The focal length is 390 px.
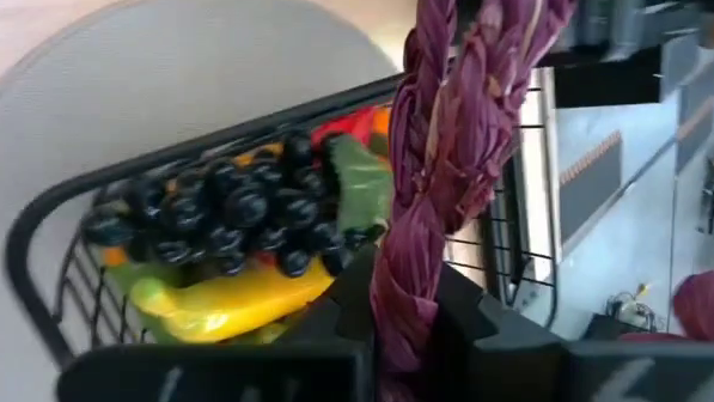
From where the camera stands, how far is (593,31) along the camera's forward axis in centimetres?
18.2

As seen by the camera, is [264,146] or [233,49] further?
[233,49]

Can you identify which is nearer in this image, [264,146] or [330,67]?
[264,146]

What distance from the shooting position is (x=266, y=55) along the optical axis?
0.267m

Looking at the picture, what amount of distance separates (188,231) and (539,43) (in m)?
0.162

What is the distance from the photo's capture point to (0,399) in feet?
0.623

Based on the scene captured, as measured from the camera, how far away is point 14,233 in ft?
0.596

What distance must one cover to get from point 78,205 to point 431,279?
209mm

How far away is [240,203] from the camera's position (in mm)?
179

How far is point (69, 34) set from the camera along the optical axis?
0.639 ft

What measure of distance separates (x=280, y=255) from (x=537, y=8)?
15.6 centimetres

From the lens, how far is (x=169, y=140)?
0.230 meters

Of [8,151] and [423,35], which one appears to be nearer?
[423,35]

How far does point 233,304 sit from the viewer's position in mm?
184

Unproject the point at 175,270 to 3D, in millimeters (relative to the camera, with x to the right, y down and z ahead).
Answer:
(-87, 33, 183)

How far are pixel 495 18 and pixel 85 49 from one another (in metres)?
0.219

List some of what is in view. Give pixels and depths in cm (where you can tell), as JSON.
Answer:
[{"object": "dark grapes", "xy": [231, 217], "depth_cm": 17.9}, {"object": "twisted purple string", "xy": [438, 169]}]

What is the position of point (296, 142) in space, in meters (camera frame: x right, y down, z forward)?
(-0.032, -0.030, 0.202)
